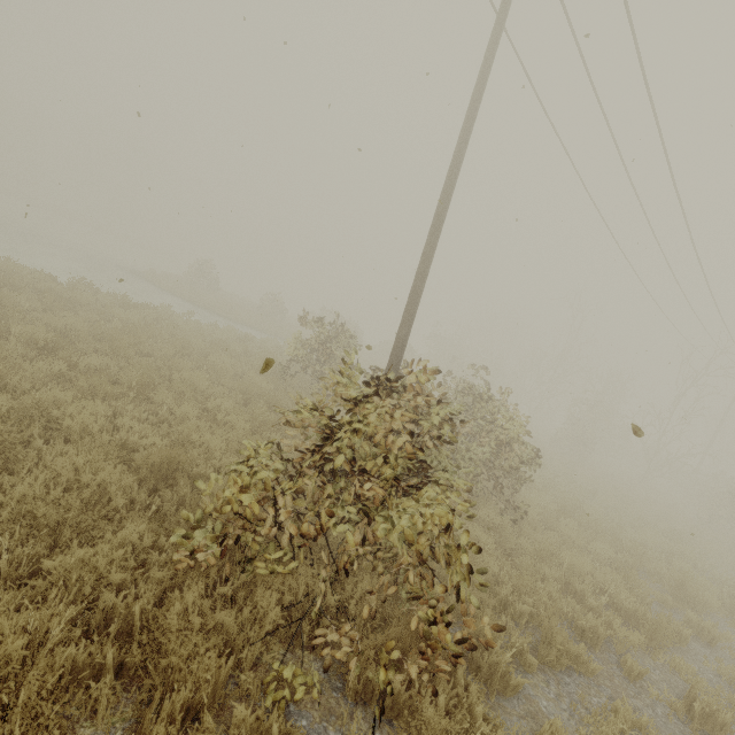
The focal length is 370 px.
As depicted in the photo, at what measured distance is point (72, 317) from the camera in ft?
30.6

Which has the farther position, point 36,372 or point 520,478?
point 520,478

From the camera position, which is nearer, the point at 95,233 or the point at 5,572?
the point at 5,572

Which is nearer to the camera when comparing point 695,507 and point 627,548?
point 627,548

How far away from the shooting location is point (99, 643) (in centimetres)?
278

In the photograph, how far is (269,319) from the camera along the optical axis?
28.7 meters

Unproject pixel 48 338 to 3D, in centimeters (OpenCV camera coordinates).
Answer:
(-605, -56, 697)

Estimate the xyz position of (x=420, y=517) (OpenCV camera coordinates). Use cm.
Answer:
(46, 128, 313)

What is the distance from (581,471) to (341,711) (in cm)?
2039

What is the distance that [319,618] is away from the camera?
154 inches

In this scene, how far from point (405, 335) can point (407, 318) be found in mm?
353

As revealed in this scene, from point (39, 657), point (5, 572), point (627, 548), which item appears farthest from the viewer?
point (627, 548)

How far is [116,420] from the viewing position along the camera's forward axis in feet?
18.9

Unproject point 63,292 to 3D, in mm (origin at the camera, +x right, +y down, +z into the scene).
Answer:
(-8821, -2184, 10672)

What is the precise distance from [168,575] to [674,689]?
708cm

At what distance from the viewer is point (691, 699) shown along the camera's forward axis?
4.89 metres

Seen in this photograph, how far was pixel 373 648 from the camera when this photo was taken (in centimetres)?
352

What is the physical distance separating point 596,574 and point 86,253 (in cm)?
3279

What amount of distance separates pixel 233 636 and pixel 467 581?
2057mm

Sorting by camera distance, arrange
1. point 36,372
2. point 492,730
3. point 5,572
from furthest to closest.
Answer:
point 36,372
point 492,730
point 5,572
